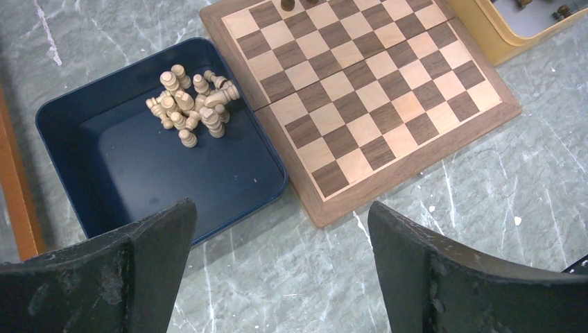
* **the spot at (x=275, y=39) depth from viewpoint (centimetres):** 35
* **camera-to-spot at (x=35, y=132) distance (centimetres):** 33
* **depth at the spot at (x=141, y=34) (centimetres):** 36
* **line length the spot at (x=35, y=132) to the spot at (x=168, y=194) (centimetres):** 17
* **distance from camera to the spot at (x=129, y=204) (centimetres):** 32
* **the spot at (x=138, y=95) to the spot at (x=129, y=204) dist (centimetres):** 12
